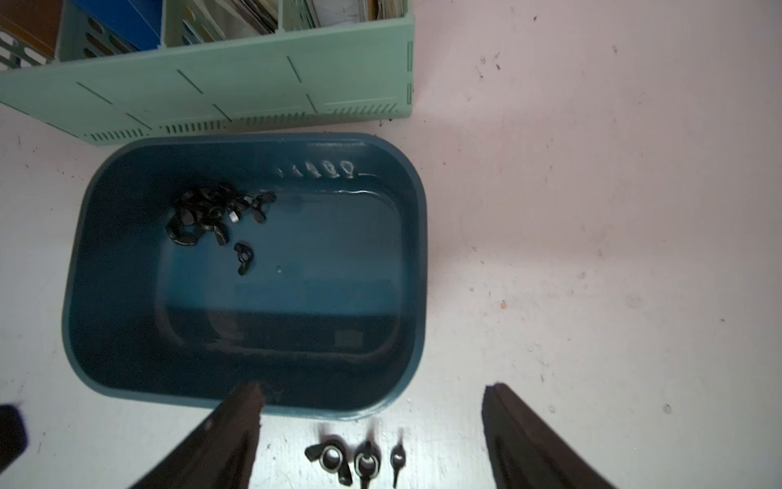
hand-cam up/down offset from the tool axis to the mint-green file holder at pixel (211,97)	Up by 9 cm
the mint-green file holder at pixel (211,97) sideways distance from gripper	Left by 14 cm
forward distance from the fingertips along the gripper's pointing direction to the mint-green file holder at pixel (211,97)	19 cm
